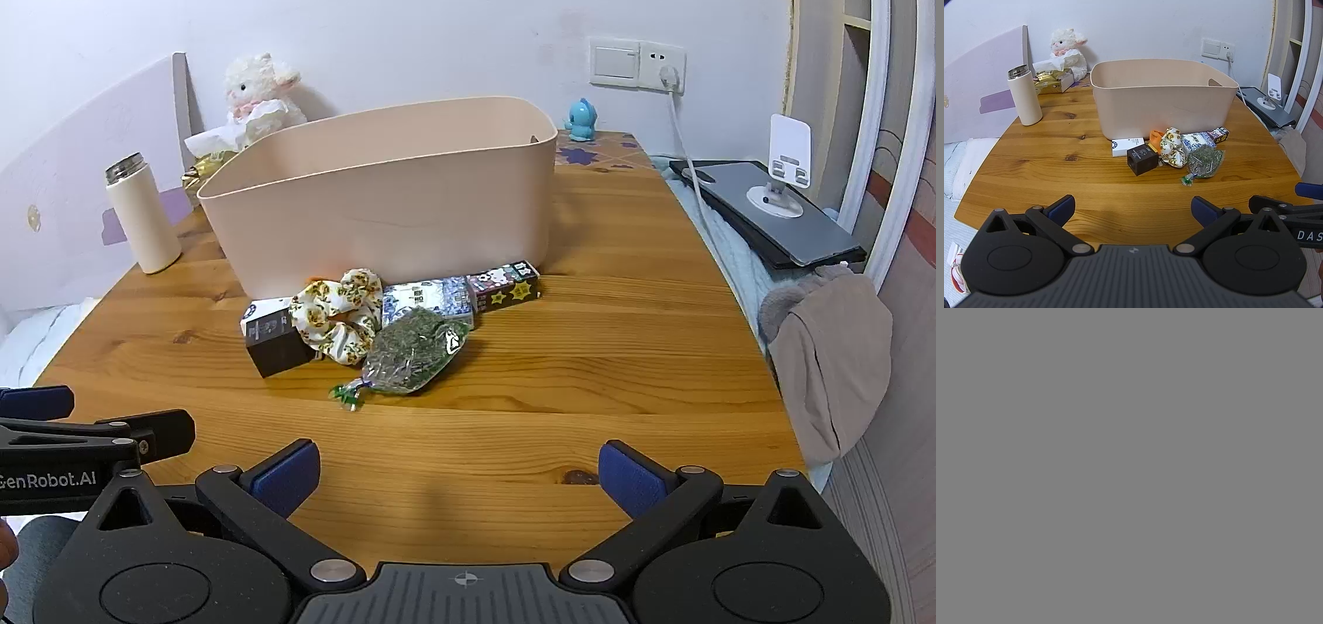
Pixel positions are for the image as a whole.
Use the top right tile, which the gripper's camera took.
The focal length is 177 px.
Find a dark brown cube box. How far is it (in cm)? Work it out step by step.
Pixel: (1142, 160)
Endpoints: (1128, 164), (1158, 153)
Apparent span = √((1158 − 1128)² + (164 − 153)²) = 32 px
Real span ≈ 5.2 cm
Distance = focal length × real span / apparent span = 177 × 5.2 / 32 = 28.8 cm
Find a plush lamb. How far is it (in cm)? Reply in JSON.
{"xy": [1068, 51], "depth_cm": 54.1}
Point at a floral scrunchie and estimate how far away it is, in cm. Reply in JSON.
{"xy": [1172, 148], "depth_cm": 26.9}
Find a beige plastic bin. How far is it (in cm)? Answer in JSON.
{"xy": [1162, 104], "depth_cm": 27.9}
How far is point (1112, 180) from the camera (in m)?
0.274
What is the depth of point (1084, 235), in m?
0.205
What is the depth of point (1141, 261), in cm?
5.3
